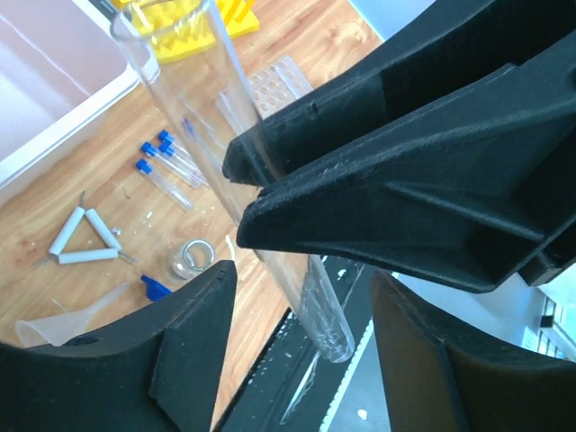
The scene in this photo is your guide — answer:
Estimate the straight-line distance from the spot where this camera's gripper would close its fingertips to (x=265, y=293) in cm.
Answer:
37.1

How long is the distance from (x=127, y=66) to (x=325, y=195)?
1.044 feet

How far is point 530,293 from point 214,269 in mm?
882

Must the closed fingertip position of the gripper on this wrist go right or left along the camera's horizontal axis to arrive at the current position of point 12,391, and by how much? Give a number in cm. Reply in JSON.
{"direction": "left", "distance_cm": 3.3}

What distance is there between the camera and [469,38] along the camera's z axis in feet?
0.320

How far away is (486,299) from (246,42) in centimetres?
62.8

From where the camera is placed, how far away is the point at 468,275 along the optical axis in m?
0.113

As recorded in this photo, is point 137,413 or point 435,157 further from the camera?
point 435,157

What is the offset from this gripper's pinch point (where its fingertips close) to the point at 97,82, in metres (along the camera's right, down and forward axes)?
(-0.193, -0.153, 0.241)

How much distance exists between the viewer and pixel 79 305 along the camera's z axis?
0.405 metres

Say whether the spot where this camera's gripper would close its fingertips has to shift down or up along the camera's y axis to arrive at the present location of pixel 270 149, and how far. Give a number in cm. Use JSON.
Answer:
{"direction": "up", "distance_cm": 3.7}

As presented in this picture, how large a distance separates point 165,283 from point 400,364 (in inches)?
15.74

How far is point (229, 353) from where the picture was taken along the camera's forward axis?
46.7 centimetres

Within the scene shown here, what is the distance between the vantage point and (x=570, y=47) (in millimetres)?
77

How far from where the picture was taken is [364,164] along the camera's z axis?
8.4cm

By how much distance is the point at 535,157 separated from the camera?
0.096 meters

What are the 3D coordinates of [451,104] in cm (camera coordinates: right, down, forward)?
(3.6, -2.4, 8.4)

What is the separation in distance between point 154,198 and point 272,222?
0.413 meters

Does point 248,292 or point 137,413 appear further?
point 248,292

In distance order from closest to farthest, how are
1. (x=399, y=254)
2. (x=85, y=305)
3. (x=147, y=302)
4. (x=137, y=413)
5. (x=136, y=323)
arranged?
(x=137, y=413) < (x=136, y=323) < (x=399, y=254) < (x=85, y=305) < (x=147, y=302)

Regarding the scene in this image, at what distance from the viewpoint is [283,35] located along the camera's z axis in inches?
25.35

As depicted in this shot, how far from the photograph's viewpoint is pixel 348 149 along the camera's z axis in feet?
0.285

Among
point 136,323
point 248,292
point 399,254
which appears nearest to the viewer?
point 136,323

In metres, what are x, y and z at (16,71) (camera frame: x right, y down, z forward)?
(-0.293, -0.156, 0.426)

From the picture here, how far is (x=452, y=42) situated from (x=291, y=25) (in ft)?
2.057

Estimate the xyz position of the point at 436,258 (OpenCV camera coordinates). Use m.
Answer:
(0.043, 0.012, 0.111)

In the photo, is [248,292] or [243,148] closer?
[243,148]
